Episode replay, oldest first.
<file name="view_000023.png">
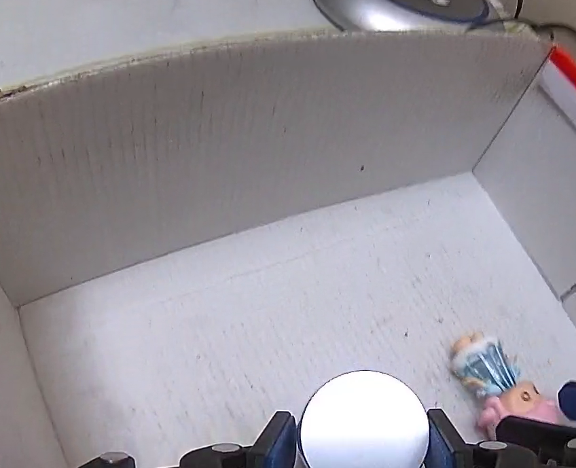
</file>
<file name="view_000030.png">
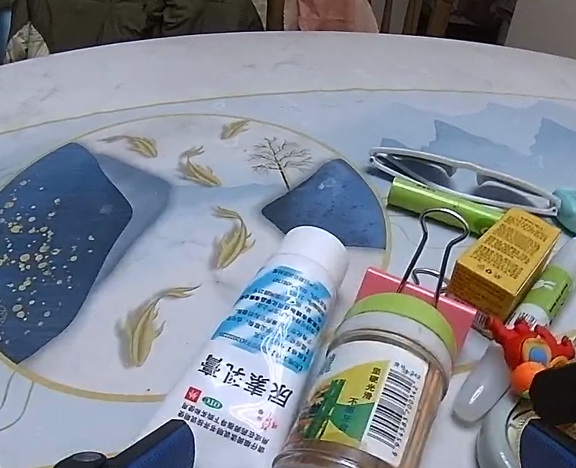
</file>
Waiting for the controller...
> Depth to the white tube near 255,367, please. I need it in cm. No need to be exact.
about 18 cm
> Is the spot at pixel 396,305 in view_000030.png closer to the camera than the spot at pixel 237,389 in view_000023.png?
yes
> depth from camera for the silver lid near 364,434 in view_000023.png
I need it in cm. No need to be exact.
about 13 cm
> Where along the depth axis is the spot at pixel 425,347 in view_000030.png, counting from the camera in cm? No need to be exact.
about 16 cm
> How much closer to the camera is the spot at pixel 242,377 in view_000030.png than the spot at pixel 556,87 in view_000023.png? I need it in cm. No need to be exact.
6 cm
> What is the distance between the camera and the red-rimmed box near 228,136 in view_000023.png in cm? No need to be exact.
about 20 cm
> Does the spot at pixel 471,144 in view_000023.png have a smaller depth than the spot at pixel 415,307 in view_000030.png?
no
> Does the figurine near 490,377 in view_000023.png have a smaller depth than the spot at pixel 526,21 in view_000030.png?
yes
